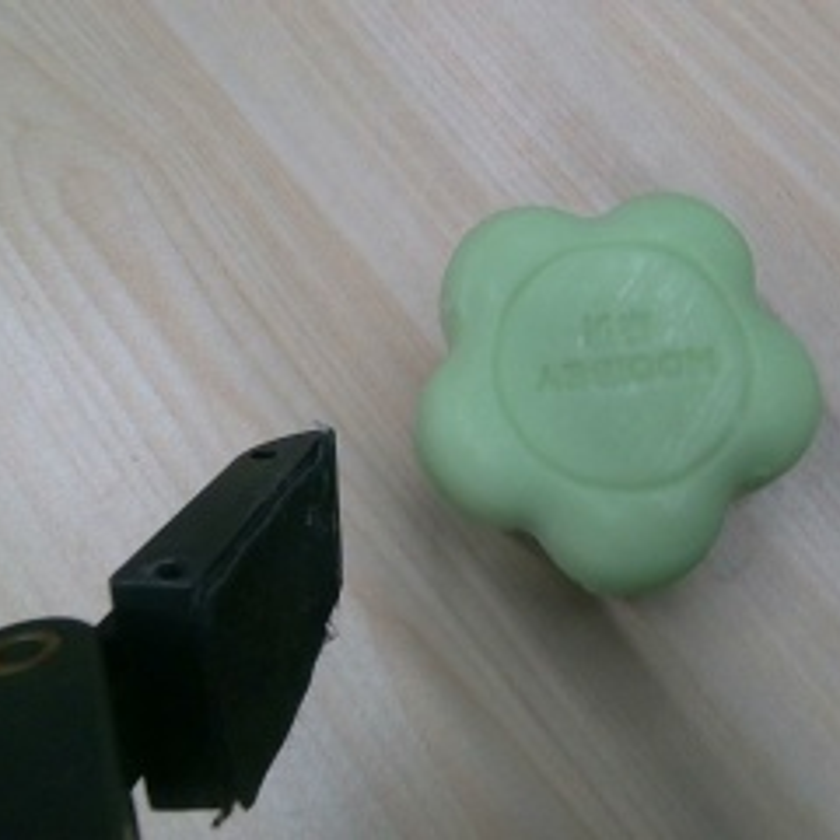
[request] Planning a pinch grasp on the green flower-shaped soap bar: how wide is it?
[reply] approximately 6.1 cm
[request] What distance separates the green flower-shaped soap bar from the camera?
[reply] approximately 11.3 cm
